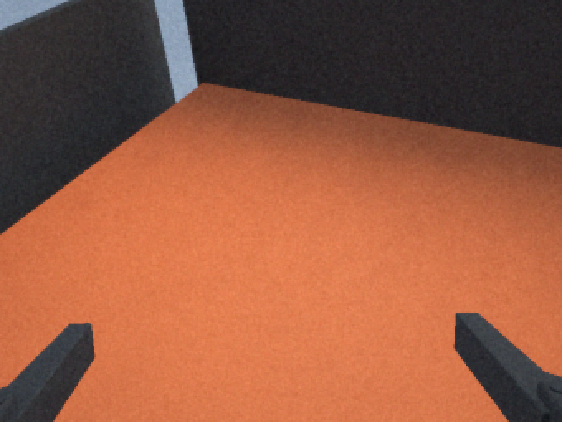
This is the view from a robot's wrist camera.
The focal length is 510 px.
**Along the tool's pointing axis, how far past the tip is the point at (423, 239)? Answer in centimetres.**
~36.0cm

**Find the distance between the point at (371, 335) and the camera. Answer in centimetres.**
~42.3cm

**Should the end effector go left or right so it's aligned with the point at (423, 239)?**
right

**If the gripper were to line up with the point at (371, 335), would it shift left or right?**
right

